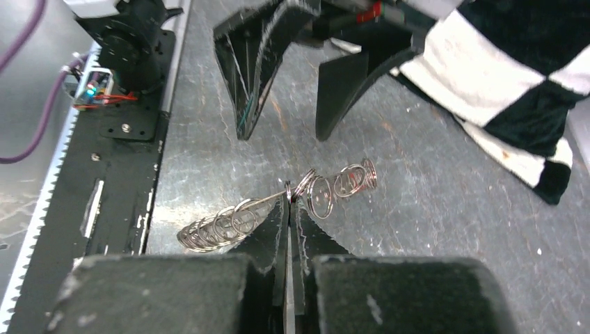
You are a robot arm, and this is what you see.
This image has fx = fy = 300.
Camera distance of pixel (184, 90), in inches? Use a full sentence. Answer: Pixel (184, 90) is at a depth of 17.7 inches.
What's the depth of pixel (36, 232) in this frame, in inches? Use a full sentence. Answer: Pixel (36, 232) sits 13.6 inches from the camera.
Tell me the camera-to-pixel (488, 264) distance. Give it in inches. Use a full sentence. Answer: From the lens, pixel (488, 264) is about 16.6 inches away.
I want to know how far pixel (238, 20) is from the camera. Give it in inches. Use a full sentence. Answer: From where the picture was taken, pixel (238, 20) is about 7.8 inches away.
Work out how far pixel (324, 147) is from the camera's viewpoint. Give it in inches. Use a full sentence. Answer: From the lens, pixel (324, 147) is about 17.8 inches away.
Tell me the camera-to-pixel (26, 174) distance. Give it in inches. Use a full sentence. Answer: The range from the camera to pixel (26, 174) is 14.4 inches.
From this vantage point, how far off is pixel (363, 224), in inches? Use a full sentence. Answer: From where the picture was taken, pixel (363, 224) is about 16.3 inches away.
